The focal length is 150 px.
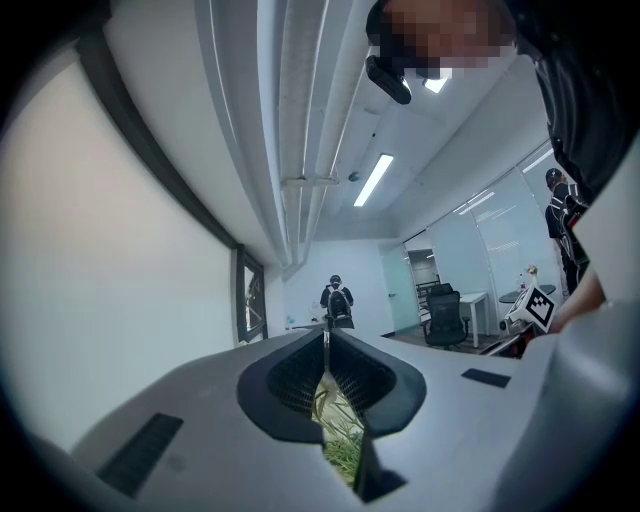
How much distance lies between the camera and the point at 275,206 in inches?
49.31

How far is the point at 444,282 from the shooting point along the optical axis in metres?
2.60

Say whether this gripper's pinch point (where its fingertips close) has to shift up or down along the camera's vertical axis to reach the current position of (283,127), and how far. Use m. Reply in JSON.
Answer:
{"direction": "up", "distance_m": 0.670}

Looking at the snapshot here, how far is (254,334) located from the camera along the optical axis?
147.4 centimetres

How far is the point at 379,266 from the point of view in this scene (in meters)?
3.48

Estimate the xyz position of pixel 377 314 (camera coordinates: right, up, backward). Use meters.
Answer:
(1.224, -1.321, -3.108)

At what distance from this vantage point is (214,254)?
980 millimetres

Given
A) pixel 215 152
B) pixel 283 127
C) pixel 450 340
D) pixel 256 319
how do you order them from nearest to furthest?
pixel 215 152, pixel 283 127, pixel 450 340, pixel 256 319

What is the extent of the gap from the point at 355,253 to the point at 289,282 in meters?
1.64

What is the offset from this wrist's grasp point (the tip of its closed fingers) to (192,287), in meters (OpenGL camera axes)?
(-0.745, -0.132, -0.583)

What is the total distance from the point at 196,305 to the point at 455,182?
12.127 ft

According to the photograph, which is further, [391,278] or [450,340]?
[391,278]

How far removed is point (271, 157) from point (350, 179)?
166.8cm

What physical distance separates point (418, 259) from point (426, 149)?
8.463ft

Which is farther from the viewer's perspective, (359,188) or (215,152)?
(359,188)

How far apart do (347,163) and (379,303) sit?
290.6cm

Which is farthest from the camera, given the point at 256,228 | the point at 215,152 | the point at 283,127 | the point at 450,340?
the point at 450,340

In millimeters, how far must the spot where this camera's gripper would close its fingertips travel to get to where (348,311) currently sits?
2294

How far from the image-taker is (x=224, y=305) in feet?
3.46

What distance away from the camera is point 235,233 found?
3.700ft

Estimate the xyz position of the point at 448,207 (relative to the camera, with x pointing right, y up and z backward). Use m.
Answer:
(2.371, 0.896, -2.280)

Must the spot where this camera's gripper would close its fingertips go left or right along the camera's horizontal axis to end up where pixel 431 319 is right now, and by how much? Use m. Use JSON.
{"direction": "right", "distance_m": 1.612}

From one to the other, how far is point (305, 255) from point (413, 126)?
109.24 inches

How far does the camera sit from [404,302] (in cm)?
327.2

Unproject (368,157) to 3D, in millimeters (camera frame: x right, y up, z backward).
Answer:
(784, 1657, -2241)

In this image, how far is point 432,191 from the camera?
2.51 meters

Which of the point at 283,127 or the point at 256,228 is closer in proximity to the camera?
the point at 283,127
